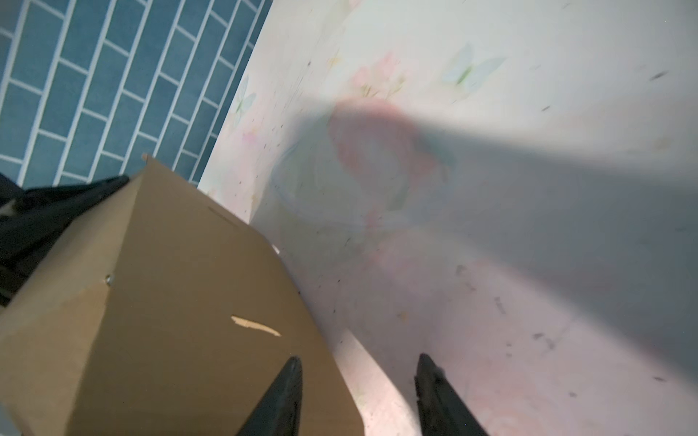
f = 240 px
Using depth, how far is the point at (252,34) from the point at (490,156) (meters)? Tell me briefly.
=> The distance is about 0.645 m.
hey which is further back, the point at (490,156) or the point at (143,129)
Tell me briefly.
=> The point at (143,129) is deeper.
Work out how far the point at (289,134) is from the camera's viewpoint. [meters] Tell me briefly.
=> Estimated at 0.366 m.
Please report the distance between the lens and the point at (252,34). [meters] Tell me briefly.
=> Its depth is about 0.579 m.
Estimate the distance between the camera and the point at (358,354). [meters] Tell me briefly.
=> The camera is 0.207 m from the point at (358,354).
Find the depth of the point at (364,130). [meters] Tell me briefly.
=> The camera is 0.265 m from the point at (364,130).
